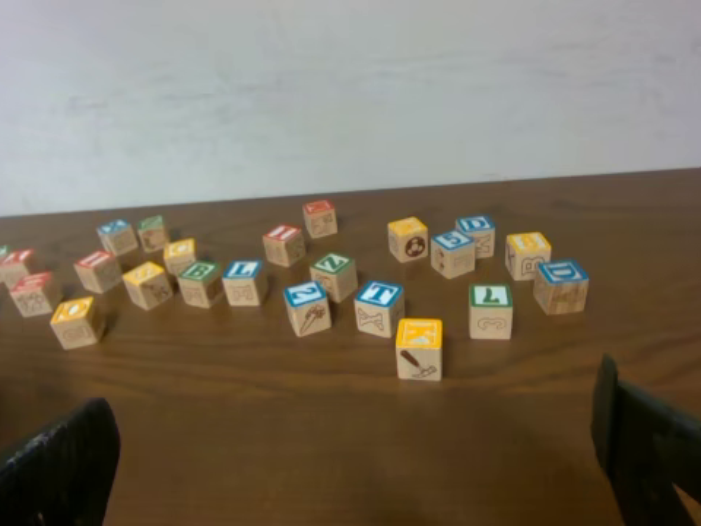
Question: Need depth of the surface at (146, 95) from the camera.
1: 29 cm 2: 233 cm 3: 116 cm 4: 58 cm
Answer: 4: 58 cm

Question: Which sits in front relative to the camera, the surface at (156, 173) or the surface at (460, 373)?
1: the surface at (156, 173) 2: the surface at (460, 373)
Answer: 2: the surface at (460, 373)

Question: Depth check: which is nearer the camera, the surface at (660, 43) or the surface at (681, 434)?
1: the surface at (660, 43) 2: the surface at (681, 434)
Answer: 2: the surface at (681, 434)

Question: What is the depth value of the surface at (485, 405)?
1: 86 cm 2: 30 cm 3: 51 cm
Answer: 2: 30 cm

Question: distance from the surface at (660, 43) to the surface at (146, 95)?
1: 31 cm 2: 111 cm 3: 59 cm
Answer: 3: 59 cm

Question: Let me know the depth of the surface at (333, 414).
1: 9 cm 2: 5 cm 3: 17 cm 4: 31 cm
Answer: 4: 31 cm

